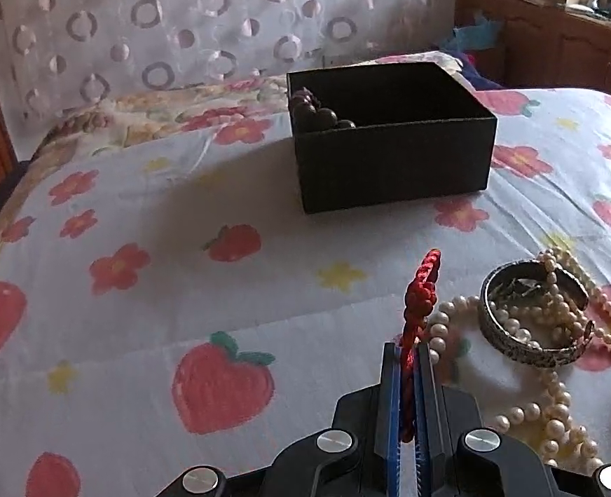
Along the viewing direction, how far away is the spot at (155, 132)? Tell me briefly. Roughly 1096 millimetres from the viewpoint.
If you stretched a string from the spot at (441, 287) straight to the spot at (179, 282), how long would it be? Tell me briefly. Close to 147 millimetres.
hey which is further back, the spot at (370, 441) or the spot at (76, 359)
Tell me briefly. The farther one is the spot at (76, 359).
